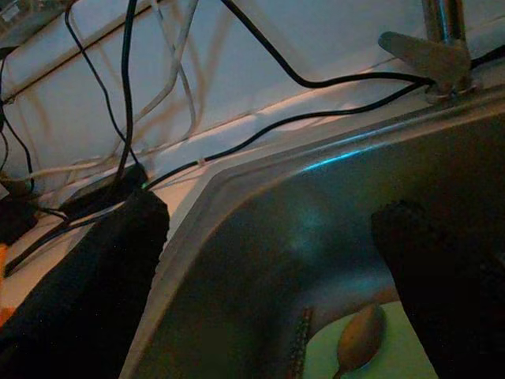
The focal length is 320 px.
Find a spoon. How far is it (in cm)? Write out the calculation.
Position in the image: (355, 340)
Endpoints: (341, 332), (378, 350)
Span in pixels = sqrt((378 - 341)**2 + (350 - 332)**2) = 41 px
True span ~ 3.7 cm
Depth = focal length * true span / span in pixels = 320 * 3.7 / 41 = 28.9 cm
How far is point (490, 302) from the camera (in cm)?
5.8
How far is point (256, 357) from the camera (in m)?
0.293
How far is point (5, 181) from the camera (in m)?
0.575
